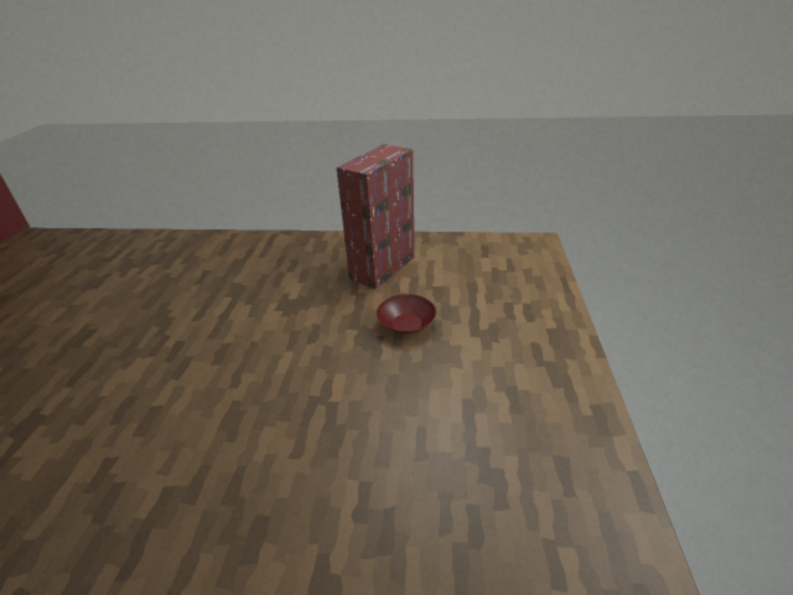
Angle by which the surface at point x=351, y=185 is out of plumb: 0°
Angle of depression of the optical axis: 36°
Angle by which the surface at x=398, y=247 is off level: 90°
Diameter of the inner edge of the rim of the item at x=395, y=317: 9cm
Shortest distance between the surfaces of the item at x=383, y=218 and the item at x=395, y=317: 6cm
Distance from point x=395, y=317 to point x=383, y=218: 16cm
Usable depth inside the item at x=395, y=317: 2cm
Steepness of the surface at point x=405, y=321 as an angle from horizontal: 0°
